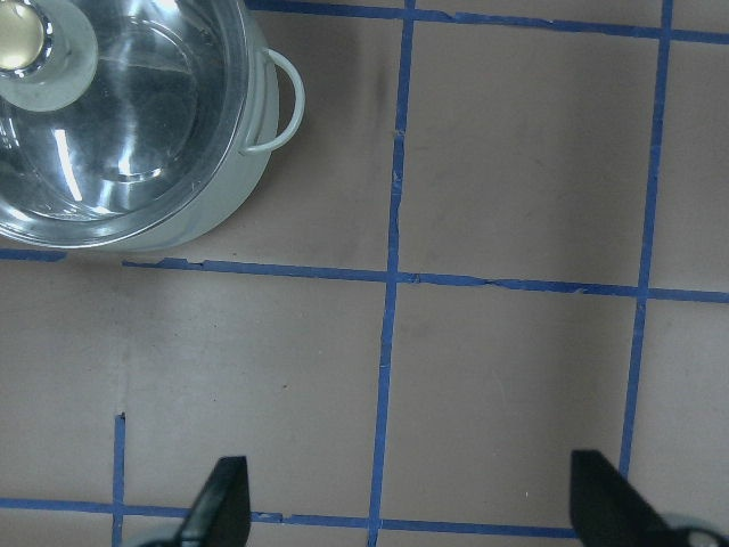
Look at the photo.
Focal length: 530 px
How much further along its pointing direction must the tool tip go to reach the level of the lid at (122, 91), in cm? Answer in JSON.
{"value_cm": 23.7}
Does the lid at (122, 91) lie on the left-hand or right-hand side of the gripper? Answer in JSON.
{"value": "left"}
